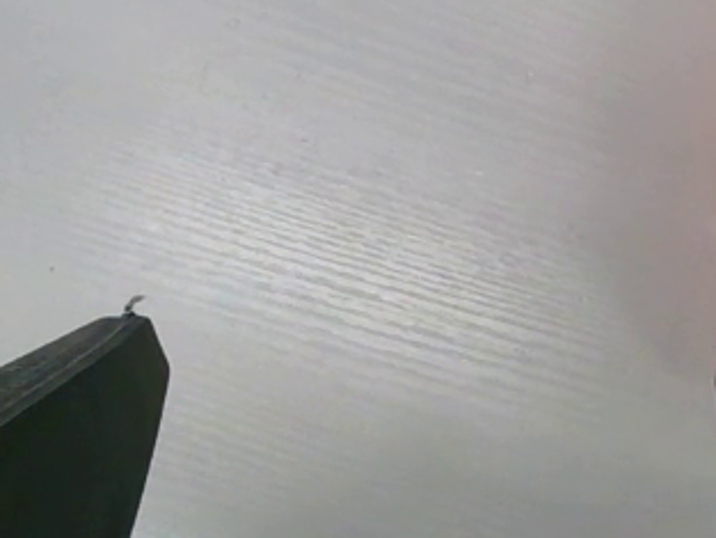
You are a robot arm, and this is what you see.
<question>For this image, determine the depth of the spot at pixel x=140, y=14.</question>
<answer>32 centimeters</answer>
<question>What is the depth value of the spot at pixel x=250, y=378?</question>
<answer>30 centimeters</answer>
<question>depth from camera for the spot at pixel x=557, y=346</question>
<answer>30 centimeters</answer>
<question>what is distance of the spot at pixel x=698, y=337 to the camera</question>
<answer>30 centimeters</answer>
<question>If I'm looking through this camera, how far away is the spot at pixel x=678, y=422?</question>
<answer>30 centimeters</answer>
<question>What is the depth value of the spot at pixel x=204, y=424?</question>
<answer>30 centimeters</answer>
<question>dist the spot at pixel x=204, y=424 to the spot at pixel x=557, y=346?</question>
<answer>11 centimeters</answer>
